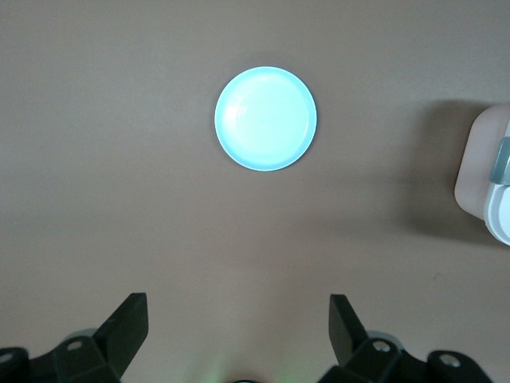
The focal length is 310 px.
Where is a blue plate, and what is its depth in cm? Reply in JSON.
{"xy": [266, 112], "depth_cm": 56.9}
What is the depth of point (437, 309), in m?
0.625
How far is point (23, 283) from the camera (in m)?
0.676
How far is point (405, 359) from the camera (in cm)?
10.2
